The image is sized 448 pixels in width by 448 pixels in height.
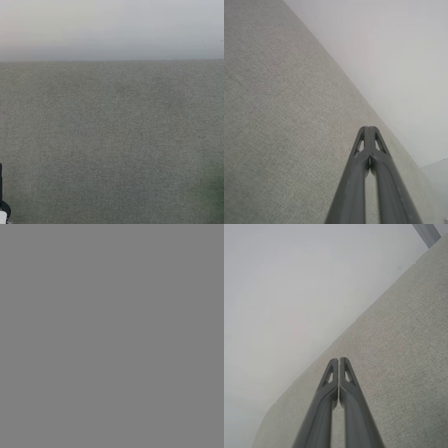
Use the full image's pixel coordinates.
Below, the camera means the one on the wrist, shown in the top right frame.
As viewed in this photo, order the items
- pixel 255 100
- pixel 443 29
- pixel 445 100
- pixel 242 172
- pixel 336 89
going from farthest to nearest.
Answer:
pixel 445 100 → pixel 443 29 → pixel 336 89 → pixel 255 100 → pixel 242 172

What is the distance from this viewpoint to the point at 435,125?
645 mm

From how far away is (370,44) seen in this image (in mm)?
525

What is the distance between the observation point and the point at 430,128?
66.2 cm

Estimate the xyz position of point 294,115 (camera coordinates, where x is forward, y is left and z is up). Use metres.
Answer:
(0.229, 0.056, -0.005)

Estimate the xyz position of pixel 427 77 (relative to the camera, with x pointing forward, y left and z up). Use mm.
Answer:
(534, -348, 134)

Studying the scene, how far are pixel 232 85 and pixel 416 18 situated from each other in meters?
0.52

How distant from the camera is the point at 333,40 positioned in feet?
1.81

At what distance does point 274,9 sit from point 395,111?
54.4 cm

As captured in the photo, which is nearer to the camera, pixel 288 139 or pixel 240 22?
pixel 288 139

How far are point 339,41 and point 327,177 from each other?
0.48 meters

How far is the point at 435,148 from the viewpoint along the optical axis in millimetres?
719

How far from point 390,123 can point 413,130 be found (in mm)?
117

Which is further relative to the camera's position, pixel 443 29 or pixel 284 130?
pixel 443 29

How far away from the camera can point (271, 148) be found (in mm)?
189

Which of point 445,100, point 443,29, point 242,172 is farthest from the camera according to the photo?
point 445,100

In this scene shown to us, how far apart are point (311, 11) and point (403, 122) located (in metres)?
0.57

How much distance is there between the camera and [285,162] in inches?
7.53

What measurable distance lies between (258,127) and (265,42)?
149 millimetres

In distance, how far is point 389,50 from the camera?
0.52 meters

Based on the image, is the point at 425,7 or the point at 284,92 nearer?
the point at 284,92

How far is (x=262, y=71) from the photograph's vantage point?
23.2 centimetres

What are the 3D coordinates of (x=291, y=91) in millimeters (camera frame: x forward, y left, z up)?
(249, 65, 32)
